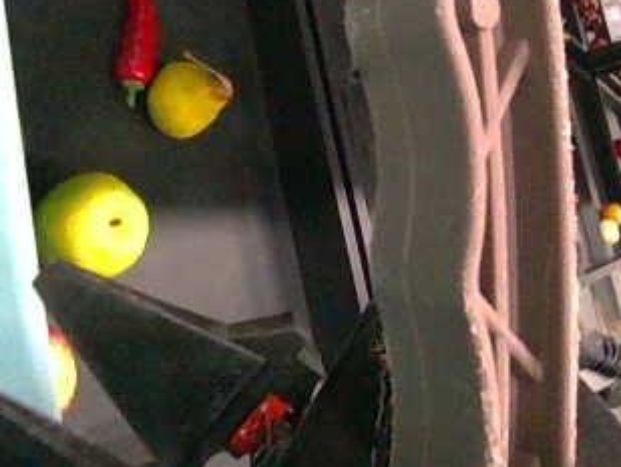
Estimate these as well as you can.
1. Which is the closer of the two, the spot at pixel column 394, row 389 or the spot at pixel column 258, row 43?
the spot at pixel column 394, row 389
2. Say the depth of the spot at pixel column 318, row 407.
7.8 cm
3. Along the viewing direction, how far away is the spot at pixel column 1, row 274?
23.0 cm
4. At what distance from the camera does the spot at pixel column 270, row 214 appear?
89.1 cm
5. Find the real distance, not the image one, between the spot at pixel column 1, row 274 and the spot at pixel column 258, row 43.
75.2 cm
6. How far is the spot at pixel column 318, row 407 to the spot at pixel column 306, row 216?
84.3 cm
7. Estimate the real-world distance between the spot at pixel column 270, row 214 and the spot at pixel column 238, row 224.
6.6 cm
